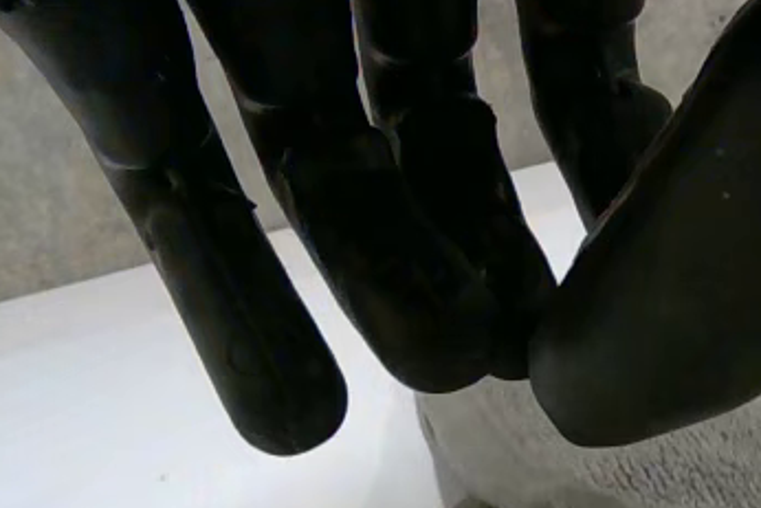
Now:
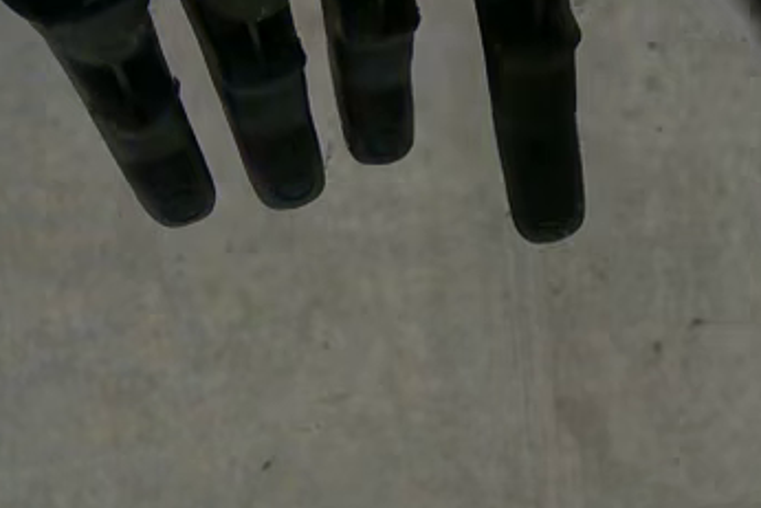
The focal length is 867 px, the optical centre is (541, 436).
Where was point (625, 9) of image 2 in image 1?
out of view
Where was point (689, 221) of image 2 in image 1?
out of view
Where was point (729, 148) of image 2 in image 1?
out of view
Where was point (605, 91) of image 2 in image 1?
out of view
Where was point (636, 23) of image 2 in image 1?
out of view
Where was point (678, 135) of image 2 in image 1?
out of view
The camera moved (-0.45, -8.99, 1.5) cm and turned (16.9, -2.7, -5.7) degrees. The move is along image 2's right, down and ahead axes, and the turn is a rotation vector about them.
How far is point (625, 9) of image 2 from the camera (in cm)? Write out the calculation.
In image 1: out of view, so can't triangulate
Estimated depth ≈ 64.0 cm
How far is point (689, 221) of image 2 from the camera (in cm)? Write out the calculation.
In image 1: out of view, so can't triangulate
Estimated depth ≈ 68.0 cm
